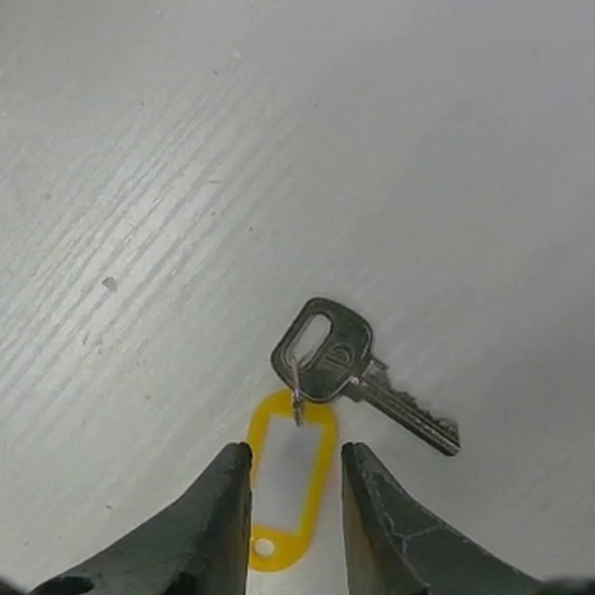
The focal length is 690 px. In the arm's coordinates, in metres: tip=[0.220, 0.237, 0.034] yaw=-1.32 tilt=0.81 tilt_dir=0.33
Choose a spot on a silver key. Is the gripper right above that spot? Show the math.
Silver key: at (343, 367)
Where the gripper would land: (305, 435)
Error right in the image: about 0.010 m
Error up in the image: about 0.018 m
Image right, in the arm's axes = (cos(yaw), sin(yaw)) = (cos(-1.32), sin(-1.32)) = (0.248, -0.969)
Image up, in the arm's axes = (-sin(yaw), cos(yaw)) = (0.969, 0.248)
Move = error right * image right + error up * image up = 0.010 * (0.248, -0.969) + 0.018 * (0.969, 0.248) = (0.020, -0.005) m
New position = tip + move = (0.220, 0.237) + (0.020, -0.005) = (0.240, 0.232) m
Length of the move = sqrt(0.020^2 + (-0.005)^2) = 0.021 m
Lined up (within 0.02 m)? 0.021 >= 0.02, so no
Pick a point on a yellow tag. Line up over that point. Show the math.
Yellow tag: at (276, 546)
Where the gripper would land: (305, 435)
Error right in the image: about -0.007 m
Error up in the image: about -0.029 m
Image right, in the arm's axes = (cos(yaw), sin(yaw)) = (cos(-1.32), sin(-1.32)) = (0.248, -0.969)
Image up, in the arm's axes = (-sin(yaw), cos(yaw)) = (0.969, 0.248)
Move = error right * image right + error up * image up = -0.007 * (0.248, -0.969) + (-0.029) * (0.969, 0.248) = (-0.030, 0.000) m
New position = tip + move = (0.220, 0.237) + (-0.030, 0.000) = (0.190, 0.237) m
Length of the move = sqrt((-0.030)^2 + 0.000^2) = 0.030 m
Lined up before moving (within 0.02 m)? 0.030 >= 0.02, so no
